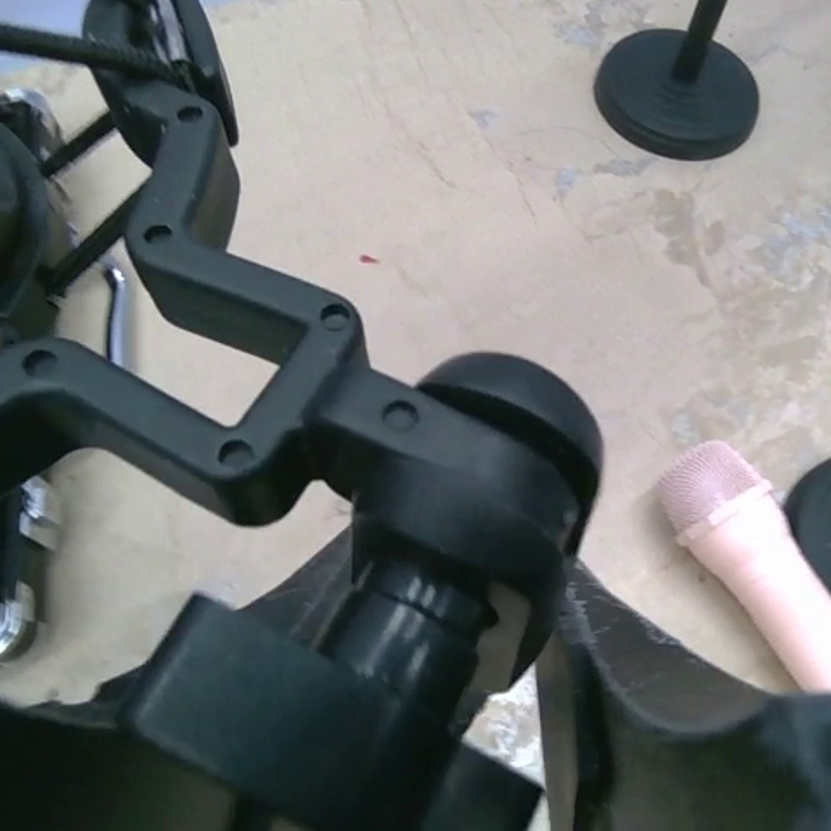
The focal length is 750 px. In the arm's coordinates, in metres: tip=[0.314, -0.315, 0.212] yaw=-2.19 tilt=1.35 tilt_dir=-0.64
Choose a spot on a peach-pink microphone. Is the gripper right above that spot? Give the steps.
Peach-pink microphone: at (712, 492)
Going straight down, the gripper lands at: (452, 543)
Error right in the picture ~ 0.120 m
Error up in the picture ~ 0.080 m
Picture right, in the arm's axes = (cos(yaw), sin(yaw)) = (cos(-2.19), sin(-2.19)) = (-0.580, -0.814)
Picture up, in the arm's axes = (-sin(yaw), cos(yaw)) = (0.814, -0.580)
Move = error right * picture right + error up * picture up = 0.120 * (-0.580, -0.814) + 0.080 * (0.814, -0.580) = (-0.004, -0.144) m
Target = tip + move = (0.314, -0.315) + (-0.004, -0.144) = (0.310, -0.459) m
Length of the move = sqrt((-0.004)**2 + (-0.144)**2) = 0.144 m
Lined up (within 0.02 m)? 0.144 >= 0.02, so no
